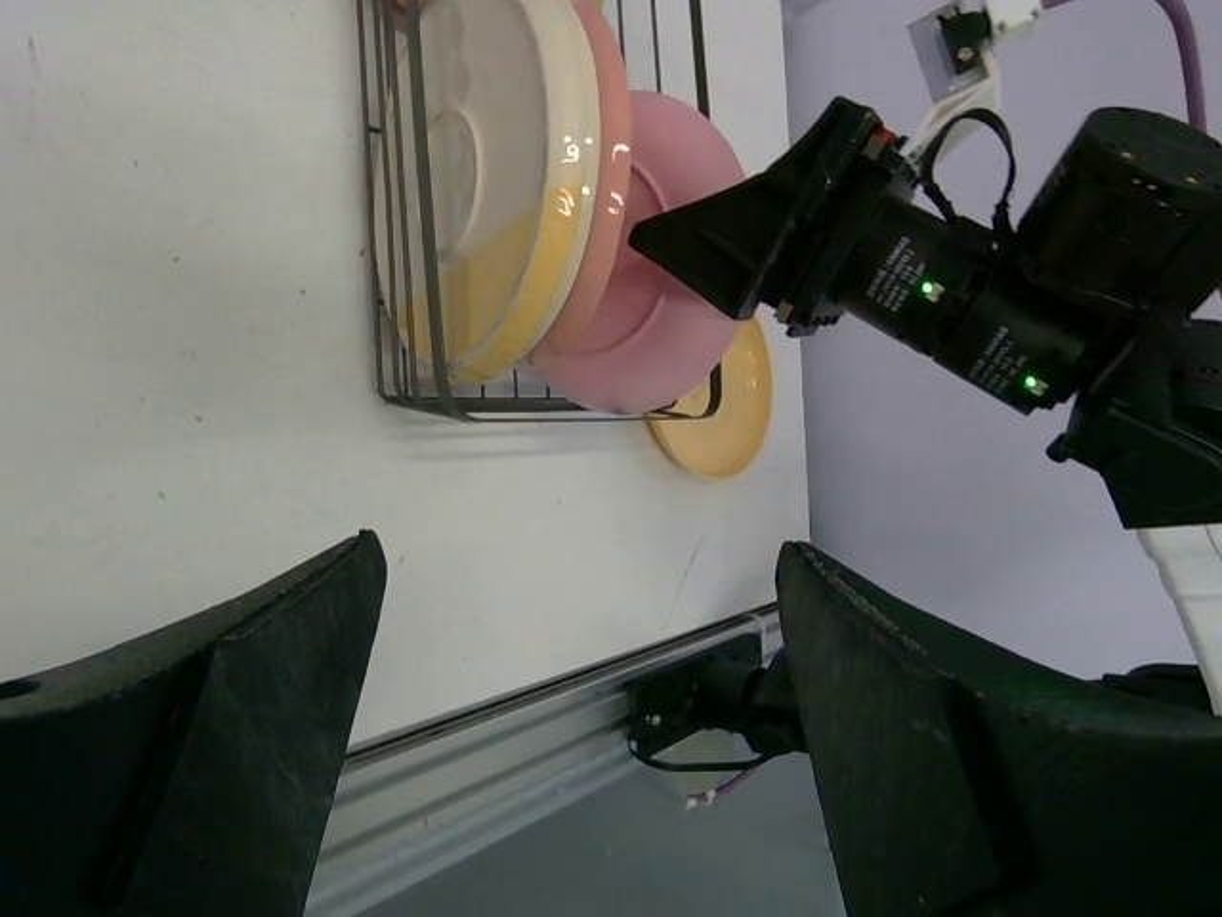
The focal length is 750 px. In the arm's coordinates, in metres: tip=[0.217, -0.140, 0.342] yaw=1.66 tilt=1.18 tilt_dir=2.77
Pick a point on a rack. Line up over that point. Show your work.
Rack: pixel (510, 400)
Where the gripper would land: (112, 533)
Error right in the picture ≈ 0.245 m
Error up in the picture ≈ 0.102 m
Picture right, in the arm's axes = (cos(yaw), sin(yaw)) = (cos(1.66), sin(1.66)) = (-0.089, 0.996)
Picture up, in the arm's axes = (-sin(yaw), cos(yaw)) = (-0.996, -0.089)
Move = error right · picture right + error up · picture up = 0.245 · (-0.089, 0.996) + 0.102 · (-0.996, -0.089) = (-0.123, 0.235) m
Target = tip + move = (0.217, -0.140) + (-0.123, 0.235) = (0.094, 0.095) m
Length of the move = √((-0.123)² + 0.235²) = 0.265 m
Lined up to begin with (within 0.02 m)? 0.265 ≥ 0.02, so no
